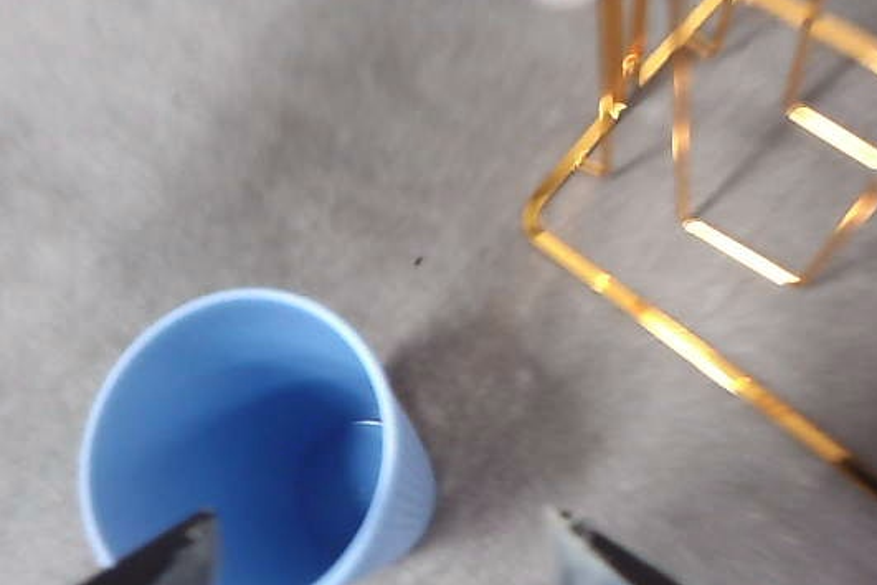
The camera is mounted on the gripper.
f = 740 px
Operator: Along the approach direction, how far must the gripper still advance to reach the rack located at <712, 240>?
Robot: About 15 centimeters, forward only.
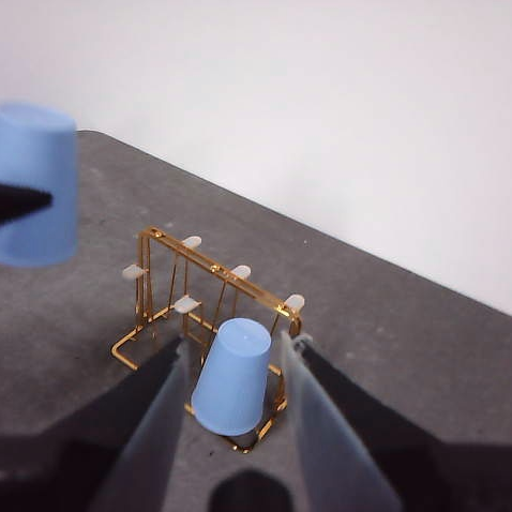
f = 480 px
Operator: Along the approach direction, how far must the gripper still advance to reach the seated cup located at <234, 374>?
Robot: About 29 centimeters, forward only.
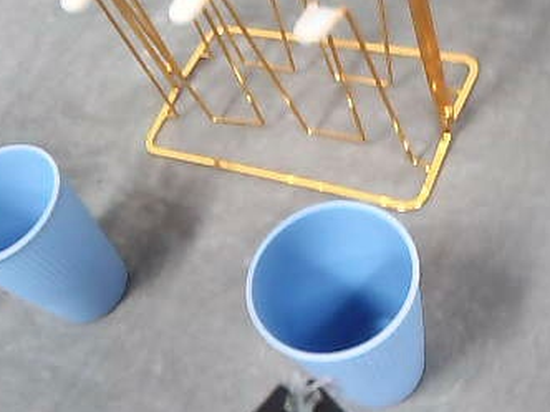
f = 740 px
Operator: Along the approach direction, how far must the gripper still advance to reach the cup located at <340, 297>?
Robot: About 26 centimeters, forward only.
